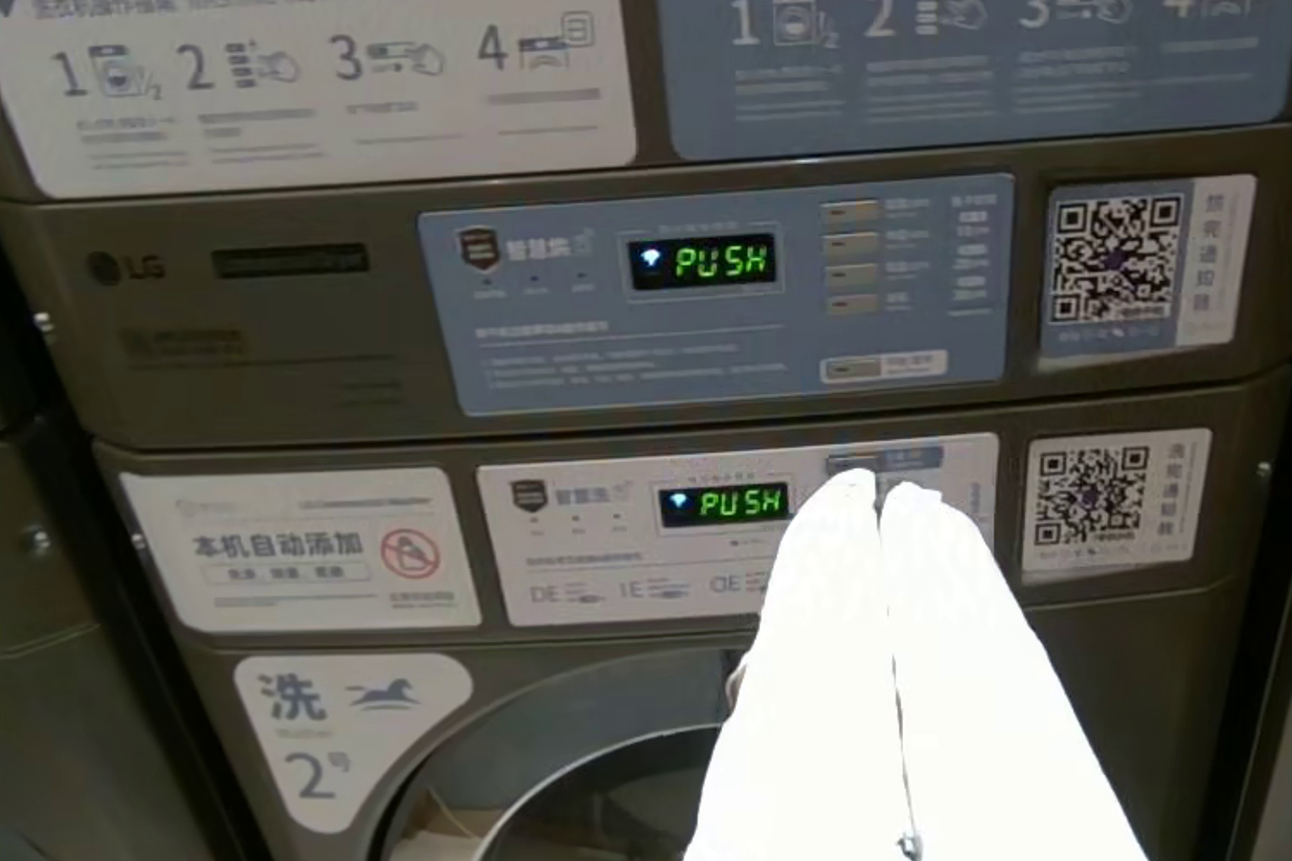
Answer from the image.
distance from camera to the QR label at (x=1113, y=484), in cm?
Somewhere near 63.9 cm.
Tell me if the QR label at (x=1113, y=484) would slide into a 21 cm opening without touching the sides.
yes
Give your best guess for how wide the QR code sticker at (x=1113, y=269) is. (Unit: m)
Around 0.062 m across.
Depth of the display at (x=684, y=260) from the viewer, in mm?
The camera is 551 mm from the display at (x=684, y=260).
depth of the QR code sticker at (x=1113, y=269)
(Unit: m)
It's roughly 0.568 m from the lens.
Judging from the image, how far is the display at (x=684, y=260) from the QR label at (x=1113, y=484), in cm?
Somewhere around 26.7 cm.
